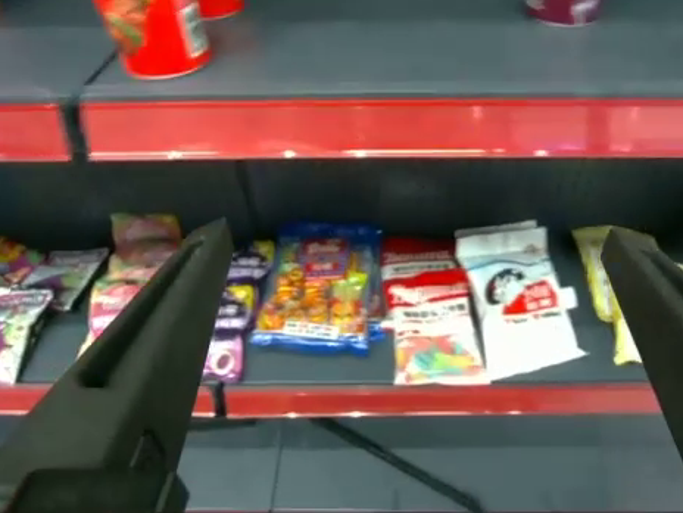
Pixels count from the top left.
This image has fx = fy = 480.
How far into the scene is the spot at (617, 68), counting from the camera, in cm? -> approximately 34.4 cm
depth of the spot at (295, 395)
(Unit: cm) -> approximately 63.5 cm
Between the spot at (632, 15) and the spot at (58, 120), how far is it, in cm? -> approximately 48.5 cm
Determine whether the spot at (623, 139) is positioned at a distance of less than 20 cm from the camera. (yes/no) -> no
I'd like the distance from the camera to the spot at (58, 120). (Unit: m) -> approximately 0.363 m
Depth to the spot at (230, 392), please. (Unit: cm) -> approximately 64.2 cm
